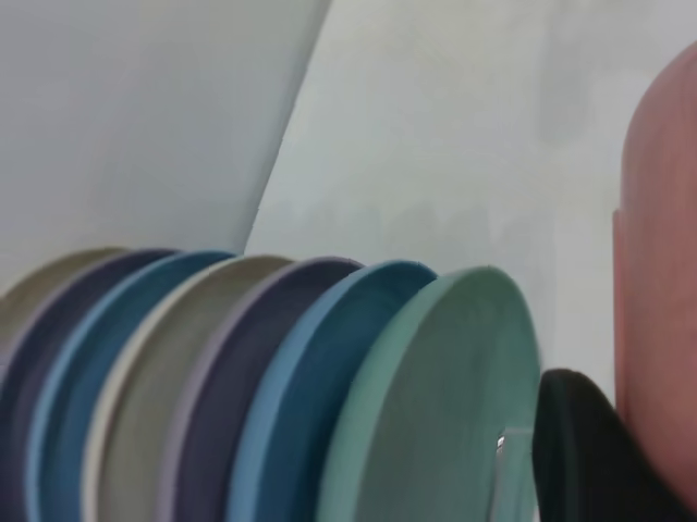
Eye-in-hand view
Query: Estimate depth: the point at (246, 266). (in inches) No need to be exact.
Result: Around 13 inches
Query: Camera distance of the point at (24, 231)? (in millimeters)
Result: Around 424 millimeters
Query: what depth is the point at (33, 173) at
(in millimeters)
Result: Around 424 millimeters
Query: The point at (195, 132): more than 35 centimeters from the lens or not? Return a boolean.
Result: True
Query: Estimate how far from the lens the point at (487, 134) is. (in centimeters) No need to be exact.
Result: Around 47 centimeters
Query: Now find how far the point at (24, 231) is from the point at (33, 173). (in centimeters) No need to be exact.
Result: Around 4 centimeters
